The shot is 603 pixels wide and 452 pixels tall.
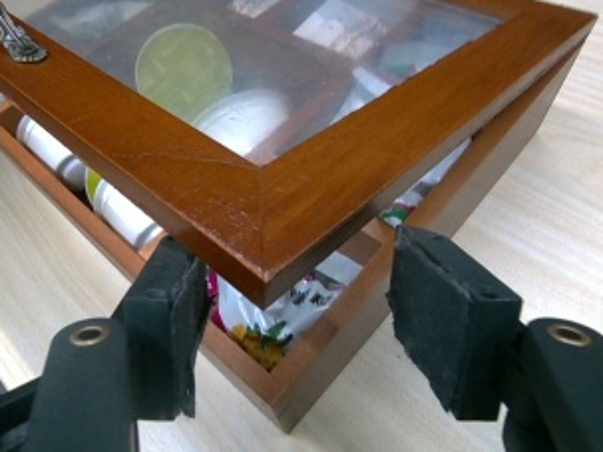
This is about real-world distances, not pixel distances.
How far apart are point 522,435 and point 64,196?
0.535ft

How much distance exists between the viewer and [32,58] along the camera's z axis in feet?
0.420

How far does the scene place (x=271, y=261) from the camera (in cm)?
7.6

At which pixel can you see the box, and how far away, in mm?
[319,365], 129 mm

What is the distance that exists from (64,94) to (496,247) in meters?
0.177

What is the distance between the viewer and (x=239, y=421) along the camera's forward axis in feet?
0.525

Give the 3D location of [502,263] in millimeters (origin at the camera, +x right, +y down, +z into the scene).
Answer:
(85, 16, 192)

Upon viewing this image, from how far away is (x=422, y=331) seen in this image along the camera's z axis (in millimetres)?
87

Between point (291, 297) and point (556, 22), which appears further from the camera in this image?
point (556, 22)

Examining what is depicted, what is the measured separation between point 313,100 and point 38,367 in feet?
0.533

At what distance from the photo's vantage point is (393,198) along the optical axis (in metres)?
0.097

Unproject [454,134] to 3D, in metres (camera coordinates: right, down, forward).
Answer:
(0.037, -0.023, 0.110)

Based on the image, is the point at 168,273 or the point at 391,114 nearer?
the point at 168,273

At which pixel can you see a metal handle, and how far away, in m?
(0, 26), 0.141 m

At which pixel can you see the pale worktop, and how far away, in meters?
(596, 190), 0.211 meters

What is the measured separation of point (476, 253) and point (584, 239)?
4.6 centimetres

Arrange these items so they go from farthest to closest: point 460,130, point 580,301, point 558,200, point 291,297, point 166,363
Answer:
point 558,200 > point 580,301 > point 291,297 > point 460,130 > point 166,363

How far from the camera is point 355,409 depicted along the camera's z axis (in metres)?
0.161

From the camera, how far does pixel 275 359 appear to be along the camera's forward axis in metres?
0.139

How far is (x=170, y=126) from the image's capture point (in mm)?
104
